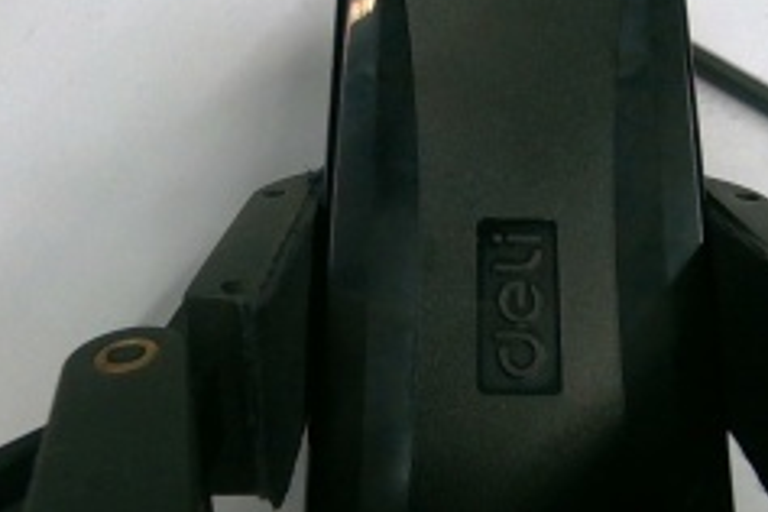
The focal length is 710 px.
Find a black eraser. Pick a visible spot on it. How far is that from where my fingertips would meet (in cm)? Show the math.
Where the fingertips would meet: at (501, 228), depth ≈ 11.4 cm
Black eraser: at (507, 231), depth ≈ 7.9 cm
Ahead = object depth - fingertip depth = 7.9 - 11.4 = -3.5 cm
Right of the fingertips ≈ -0.2 cm
Down from the fingertips ≈ -0.2 cm
Total distance = √(ahead² + right² + down²) = √((-3.5)² + (-0.2)² + (-0.2)²) = 3.5 cm
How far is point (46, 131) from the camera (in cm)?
13.6
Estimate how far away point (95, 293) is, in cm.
12.6
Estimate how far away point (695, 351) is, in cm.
7.7
